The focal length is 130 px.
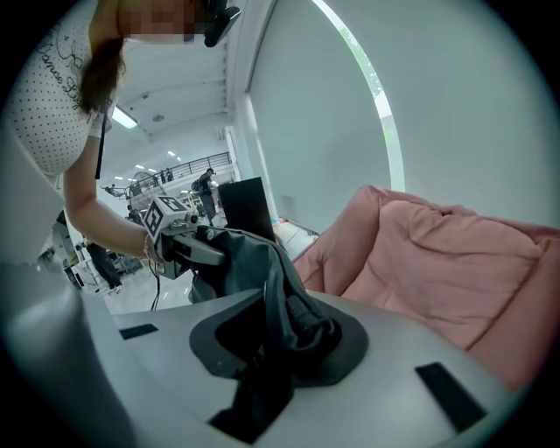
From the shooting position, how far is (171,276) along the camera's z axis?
0.663 feet

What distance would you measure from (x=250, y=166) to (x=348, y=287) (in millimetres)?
1913

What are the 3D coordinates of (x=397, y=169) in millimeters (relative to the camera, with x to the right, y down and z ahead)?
(423, -197, 366)

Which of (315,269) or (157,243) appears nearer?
(157,243)

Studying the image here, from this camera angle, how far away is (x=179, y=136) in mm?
2084

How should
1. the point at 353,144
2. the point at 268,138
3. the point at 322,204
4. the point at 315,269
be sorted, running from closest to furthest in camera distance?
the point at 315,269, the point at 353,144, the point at 322,204, the point at 268,138

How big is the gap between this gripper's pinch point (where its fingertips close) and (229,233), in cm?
11.2

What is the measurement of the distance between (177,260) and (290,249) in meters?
1.046

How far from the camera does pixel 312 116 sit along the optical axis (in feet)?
2.167

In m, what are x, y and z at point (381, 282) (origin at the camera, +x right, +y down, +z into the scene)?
(0.259, 0.151, 0.277)

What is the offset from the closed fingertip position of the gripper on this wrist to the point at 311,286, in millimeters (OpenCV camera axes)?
(113, 158, 307)

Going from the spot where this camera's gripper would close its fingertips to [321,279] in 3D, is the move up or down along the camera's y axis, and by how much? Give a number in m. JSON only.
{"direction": "down", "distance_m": 0.137}

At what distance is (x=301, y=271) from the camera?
0.437 m

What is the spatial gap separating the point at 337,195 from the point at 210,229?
2.309ft

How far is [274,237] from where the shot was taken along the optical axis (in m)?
1.296

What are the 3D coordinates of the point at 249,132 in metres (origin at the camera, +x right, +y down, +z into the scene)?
(-0.446, -1.337, 1.695)

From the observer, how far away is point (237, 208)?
1101 mm

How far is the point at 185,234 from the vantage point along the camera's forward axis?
8.27 inches

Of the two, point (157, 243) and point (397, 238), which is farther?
point (397, 238)

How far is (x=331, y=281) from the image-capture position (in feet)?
1.304

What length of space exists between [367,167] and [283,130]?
0.872 meters

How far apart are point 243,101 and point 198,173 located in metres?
3.131

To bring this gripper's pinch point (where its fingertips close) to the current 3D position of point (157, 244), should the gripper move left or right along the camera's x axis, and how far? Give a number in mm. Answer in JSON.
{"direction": "left", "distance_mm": 202}

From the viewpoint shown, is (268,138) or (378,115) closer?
(378,115)

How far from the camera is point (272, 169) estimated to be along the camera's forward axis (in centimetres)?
162.3

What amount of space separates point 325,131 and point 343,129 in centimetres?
13.1

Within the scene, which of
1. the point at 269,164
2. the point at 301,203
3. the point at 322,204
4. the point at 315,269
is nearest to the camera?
the point at 315,269
